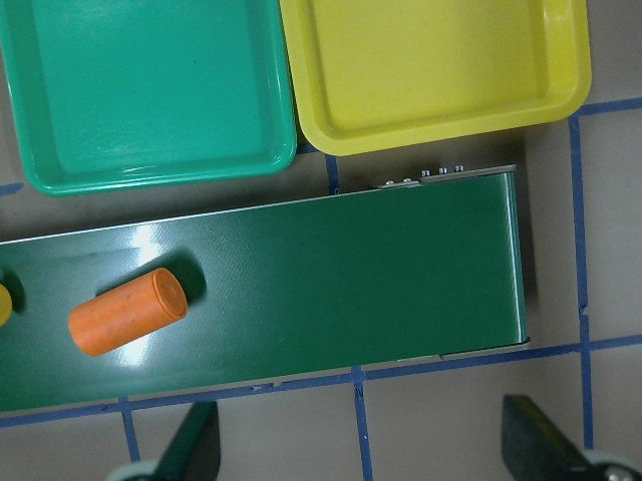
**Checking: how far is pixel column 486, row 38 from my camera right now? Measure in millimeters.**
432 mm

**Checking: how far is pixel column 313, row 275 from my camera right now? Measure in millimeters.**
395 mm

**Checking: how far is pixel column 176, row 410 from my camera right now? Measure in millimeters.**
483 mm

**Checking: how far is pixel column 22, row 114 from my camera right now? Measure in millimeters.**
419 mm

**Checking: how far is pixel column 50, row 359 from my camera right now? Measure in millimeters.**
406 mm

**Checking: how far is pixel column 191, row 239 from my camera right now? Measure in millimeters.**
391 mm

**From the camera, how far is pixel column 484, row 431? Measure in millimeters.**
490 mm

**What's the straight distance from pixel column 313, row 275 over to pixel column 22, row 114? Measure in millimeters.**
300 mm

